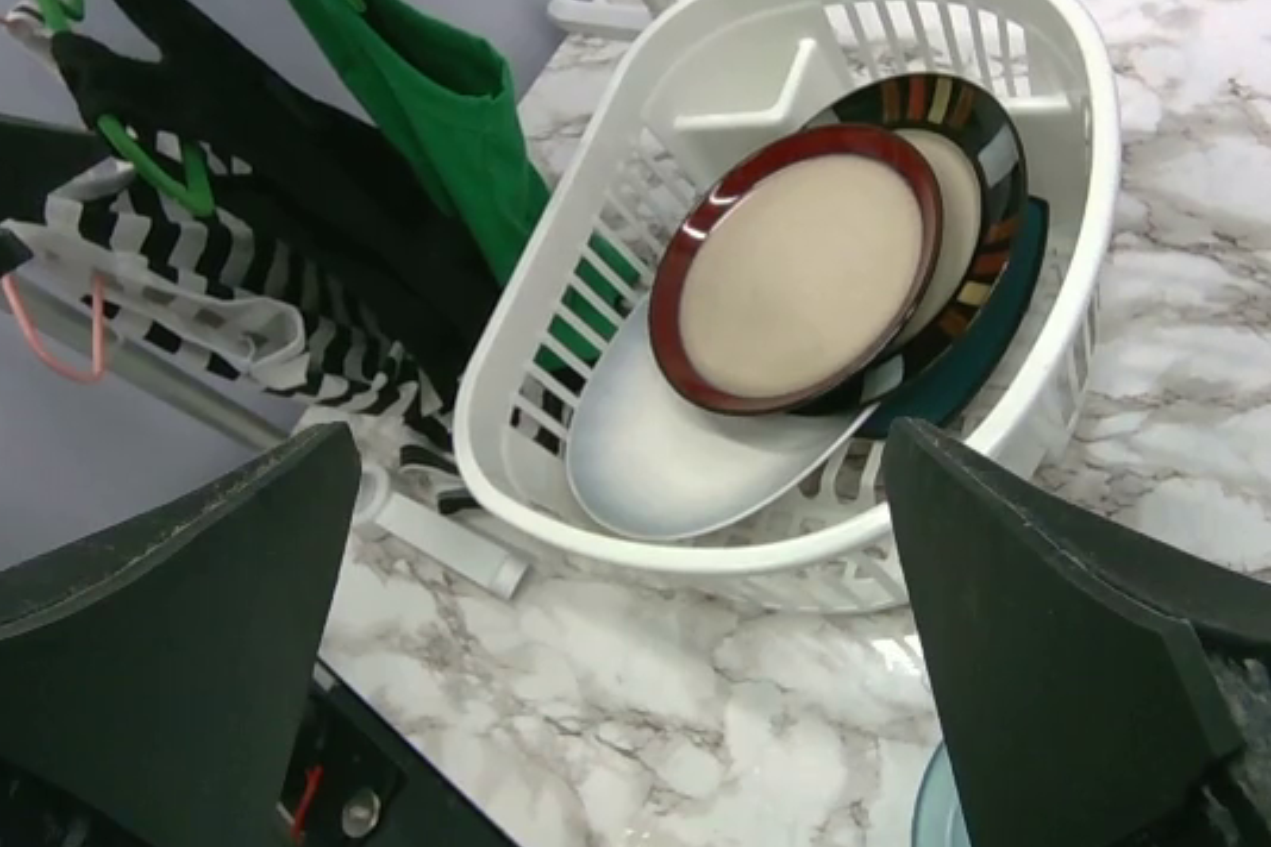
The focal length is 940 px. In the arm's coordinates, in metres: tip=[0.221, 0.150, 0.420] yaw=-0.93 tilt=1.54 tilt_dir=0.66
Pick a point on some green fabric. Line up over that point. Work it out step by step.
Green fabric: pixel (434, 86)
Where the gripper would land: (1053, 830)
Gap right in the image: about -0.210 m
Gap up in the image: about 0.369 m
Image right, in the arm's axes = (cos(yaw), sin(yaw)) = (cos(-0.93), sin(-0.93)) = (0.598, -0.802)
Image up, in the arm's axes = (-sin(yaw), cos(yaw)) = (0.802, 0.598)
Move = gap right * image right + gap up * image up = -0.210 * (0.598, -0.802) + 0.369 * (0.802, 0.598) = (0.170, 0.389) m
New position = tip + move = (0.221, 0.150) + (0.170, 0.389) = (0.391, 0.539) m
Distance to move = sqrt(0.170^2 + 0.389^2) = 0.425 m
Lined up to begin with (within 0.02 m)? 0.425 >= 0.02, so no
